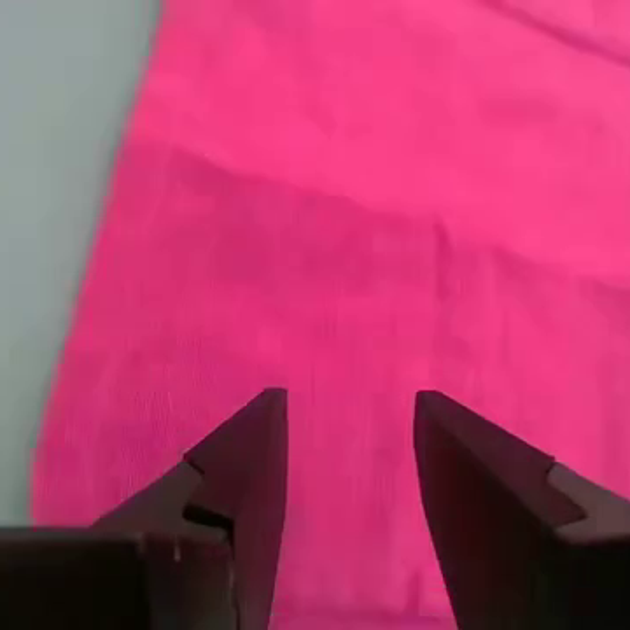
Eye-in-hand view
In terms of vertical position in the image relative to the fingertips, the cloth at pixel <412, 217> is further up.
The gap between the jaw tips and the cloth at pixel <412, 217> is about 9.3 centimetres.
